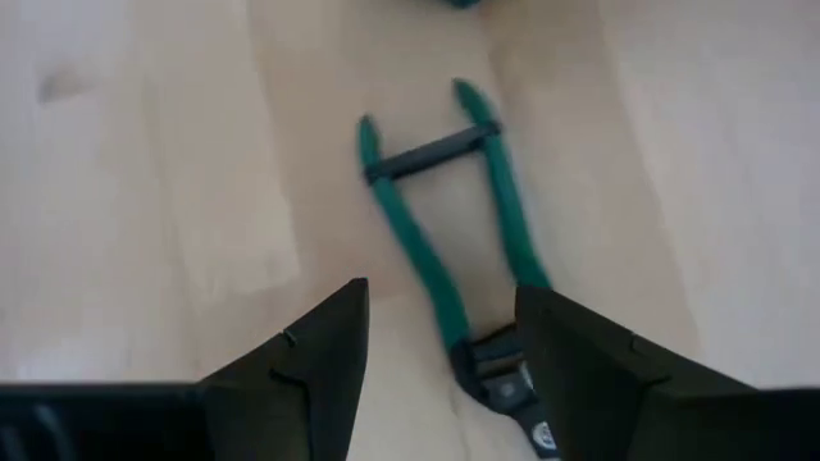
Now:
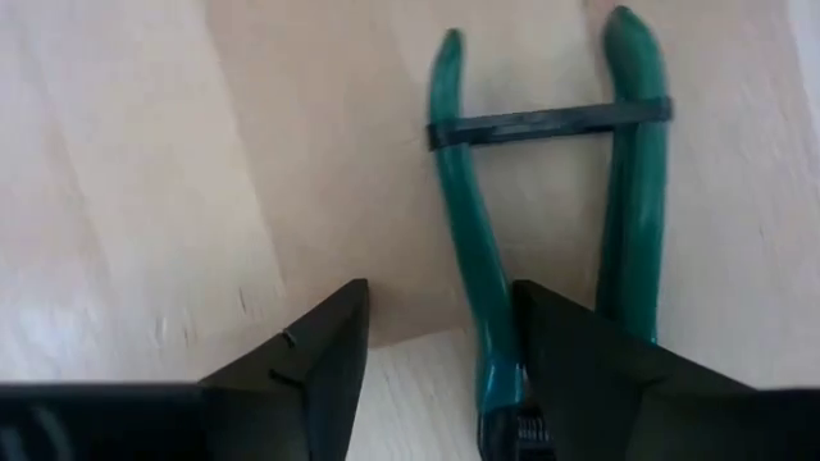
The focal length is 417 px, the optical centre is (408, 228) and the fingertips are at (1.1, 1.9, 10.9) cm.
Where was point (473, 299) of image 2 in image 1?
[420, 270]
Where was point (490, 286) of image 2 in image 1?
[428, 265]
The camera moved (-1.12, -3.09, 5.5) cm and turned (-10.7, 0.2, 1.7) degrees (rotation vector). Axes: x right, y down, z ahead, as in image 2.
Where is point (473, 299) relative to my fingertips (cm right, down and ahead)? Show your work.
Same point in image 1: (420, 270)
Lens distortion: small
Without the rotation = (420, 270) rotated by (10.7, -0.2, -1.7) degrees = (419, 192)
Parallax in y = 192 - 299 = -107 px
Pixels from centre = 192 - 228 = -36 px
Depth = (focal length * move down - pixels from centre * move ahead) / parallax = (417 * (-3.09) - (-36) * 5.5) / (-107) = (-1288.53 - (-198)) / (-107) = -1090.53 / (-107) = 10.2 cm
Right of the camera = (x - centre x) * depth / focal length = (473 - 408) * 10.2 / 417 = 1.6 cm
Down from the camera = (y - centre y) * depth / focal length = (299 - 228) * 10.2 / 417 = 1.7 cm
From the fingertips = (right, down, depth) - fingertips = (1.6, 1.7, 10.2) - (1.1, 1.9, 10.9) = (0.5, -0.2, -0.7) cm
Between the fingers? yes
